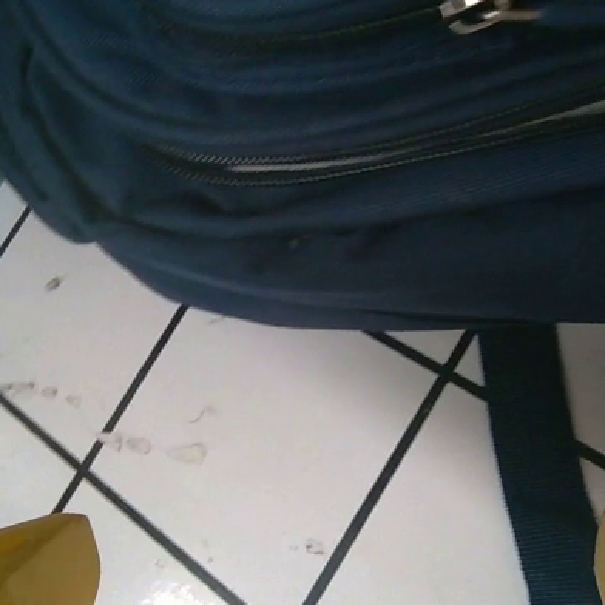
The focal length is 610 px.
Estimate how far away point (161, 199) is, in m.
0.145
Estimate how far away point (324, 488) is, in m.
0.200
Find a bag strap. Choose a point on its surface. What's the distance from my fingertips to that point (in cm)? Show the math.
Where the fingertips would meet: pixel (343, 543), depth ≈ 9.3 cm
Bag strap: pixel (547, 513), depth ≈ 17.7 cm
Ahead = object depth − fingertip depth = 17.7 − 9.3 = 8.4 cm
Right of the fingertips ≈ 6.1 cm
Down from the fingertips ≈ 2.2 cm
Total distance = √(ahead² + right² + down²) = √(8.4² + 6.1² + 2.2²) = 10.6 cm
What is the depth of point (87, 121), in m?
0.149
